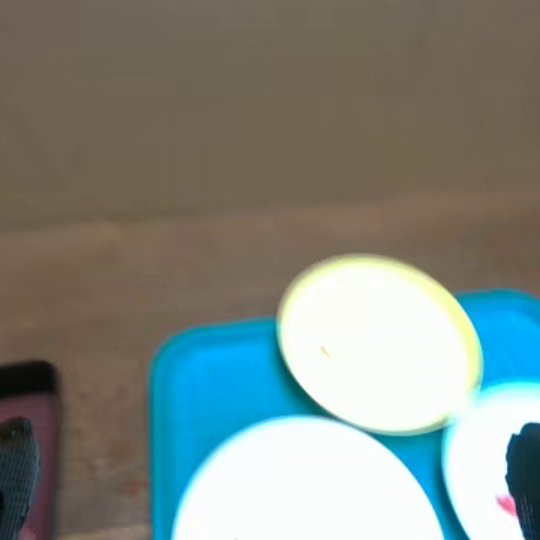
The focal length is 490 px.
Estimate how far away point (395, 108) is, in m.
0.597
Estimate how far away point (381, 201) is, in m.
0.659
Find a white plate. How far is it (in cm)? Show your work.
Pixel: (309, 480)
Endpoints: (194, 478), (414, 478)
Apparent size = 414 - 194 = 220 px
Actual size ~ 16.7 cm
Depth = focal length * actual size / apparent size = 490 * 16.7 / 220 = 37.2 cm
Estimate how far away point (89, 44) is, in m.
0.483
